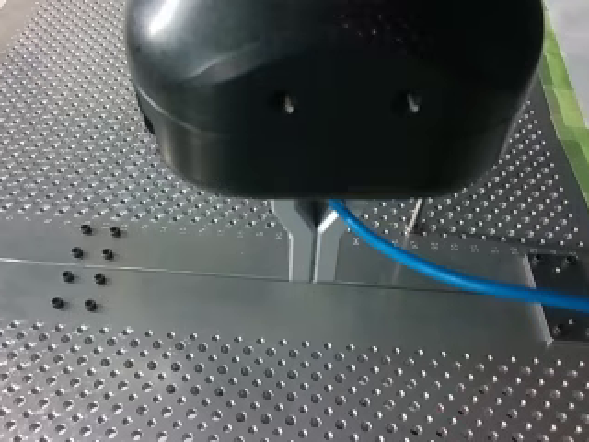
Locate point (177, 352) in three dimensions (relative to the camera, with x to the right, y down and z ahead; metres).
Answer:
(-0.102, 0.114, 0.480)

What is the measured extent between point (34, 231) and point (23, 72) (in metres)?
0.29

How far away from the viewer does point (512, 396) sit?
1.540 ft

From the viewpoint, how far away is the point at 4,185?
604 millimetres

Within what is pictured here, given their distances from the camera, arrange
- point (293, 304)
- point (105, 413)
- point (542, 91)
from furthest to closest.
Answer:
1. point (542, 91)
2. point (293, 304)
3. point (105, 413)

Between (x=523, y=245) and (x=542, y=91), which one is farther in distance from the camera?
(x=542, y=91)

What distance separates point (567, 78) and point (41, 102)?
0.70 metres

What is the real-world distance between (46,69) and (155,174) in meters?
0.27

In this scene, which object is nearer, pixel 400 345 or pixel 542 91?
pixel 400 345

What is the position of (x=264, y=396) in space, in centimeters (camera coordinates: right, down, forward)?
(-2.5, 14.6, 46.0)

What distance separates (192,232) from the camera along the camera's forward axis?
57.2 centimetres

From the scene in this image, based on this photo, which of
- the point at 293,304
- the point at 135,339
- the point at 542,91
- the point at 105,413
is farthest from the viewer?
the point at 542,91

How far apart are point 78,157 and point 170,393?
31.9 cm

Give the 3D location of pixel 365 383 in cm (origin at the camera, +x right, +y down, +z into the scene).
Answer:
(6.0, 13.8, 47.4)

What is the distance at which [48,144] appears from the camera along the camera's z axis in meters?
0.65

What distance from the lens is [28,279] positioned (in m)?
0.52

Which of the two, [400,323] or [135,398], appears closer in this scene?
[135,398]

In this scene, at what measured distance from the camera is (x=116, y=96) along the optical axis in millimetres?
722

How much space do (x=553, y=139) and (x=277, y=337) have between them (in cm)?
44.3

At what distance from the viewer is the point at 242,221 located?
23.09 inches

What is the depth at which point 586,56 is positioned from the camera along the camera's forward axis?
0.85m

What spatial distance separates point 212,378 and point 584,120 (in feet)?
1.89

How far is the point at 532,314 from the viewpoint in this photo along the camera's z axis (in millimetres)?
528
